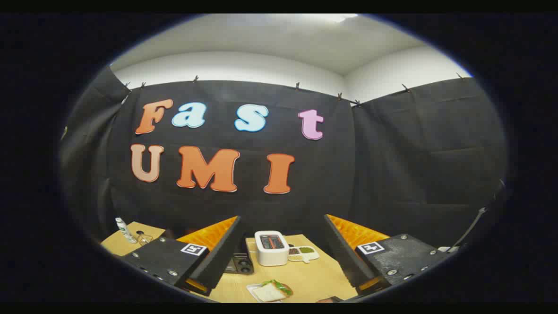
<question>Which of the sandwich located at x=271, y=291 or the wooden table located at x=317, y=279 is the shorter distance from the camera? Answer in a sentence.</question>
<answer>Pretty sure it's the sandwich.</answer>
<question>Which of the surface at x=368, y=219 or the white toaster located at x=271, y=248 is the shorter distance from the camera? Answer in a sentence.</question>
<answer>Pretty sure it's the white toaster located at x=271, y=248.</answer>
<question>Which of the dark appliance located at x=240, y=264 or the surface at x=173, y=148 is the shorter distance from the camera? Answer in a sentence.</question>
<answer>Pretty sure it's the dark appliance located at x=240, y=264.</answer>
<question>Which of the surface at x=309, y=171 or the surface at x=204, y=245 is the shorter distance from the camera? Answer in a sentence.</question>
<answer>Pretty sure it's the surface at x=204, y=245.</answer>
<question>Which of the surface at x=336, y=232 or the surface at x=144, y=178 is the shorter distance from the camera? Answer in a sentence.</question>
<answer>Pretty sure it's the surface at x=336, y=232.</answer>
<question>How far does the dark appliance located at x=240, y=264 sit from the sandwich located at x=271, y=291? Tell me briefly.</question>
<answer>roughly 13.9 centimeters</answer>
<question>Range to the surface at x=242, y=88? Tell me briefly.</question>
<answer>Maybe 82.5 centimeters.</answer>
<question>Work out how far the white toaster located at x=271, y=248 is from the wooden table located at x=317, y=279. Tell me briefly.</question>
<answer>Somewhere around 20.7 centimeters.</answer>
